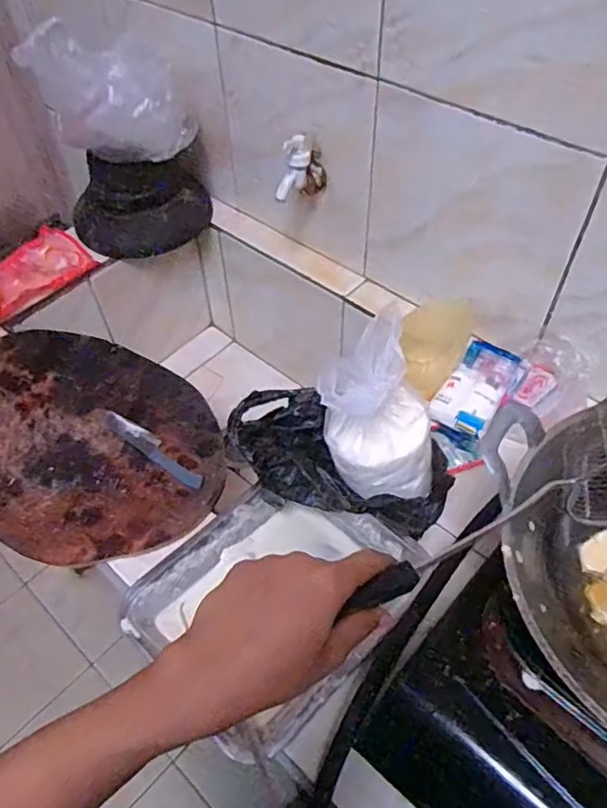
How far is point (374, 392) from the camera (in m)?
0.55
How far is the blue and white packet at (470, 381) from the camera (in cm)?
77.2
